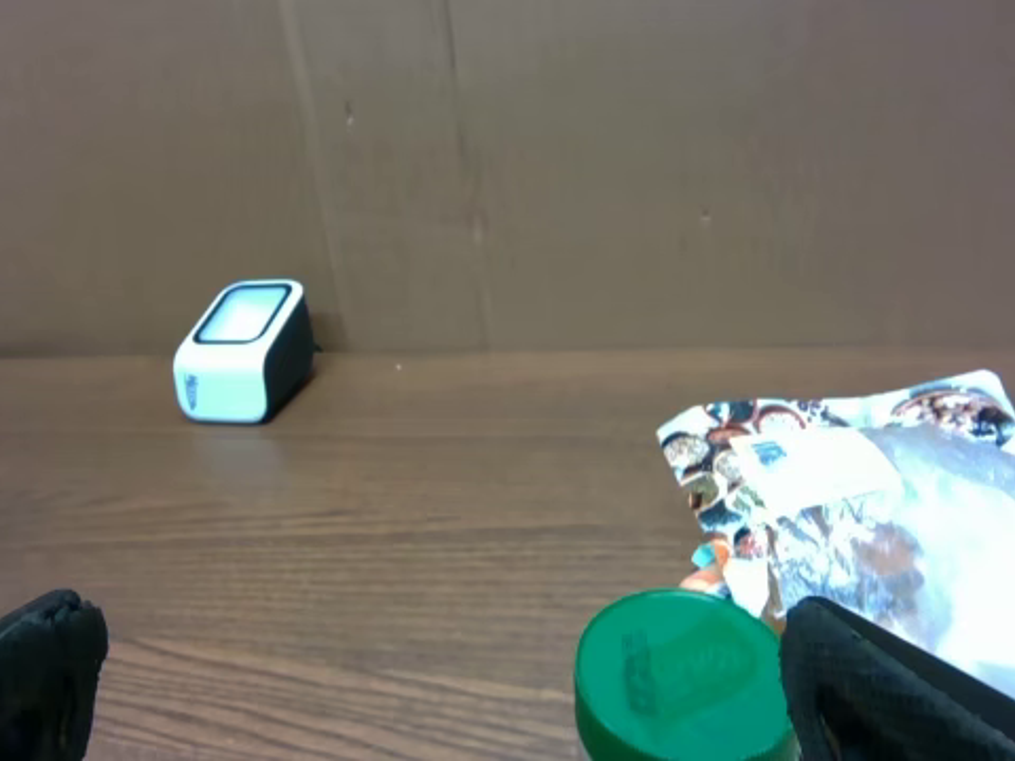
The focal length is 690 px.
**Question:** Out of the foil bag and the green cap, which is closer in?
**Answer:** The green cap, it seems.

**Question:** will need to grip the scanner, how wide is it
(Unit: m)
**Answer:** 0.120 m, roughly.

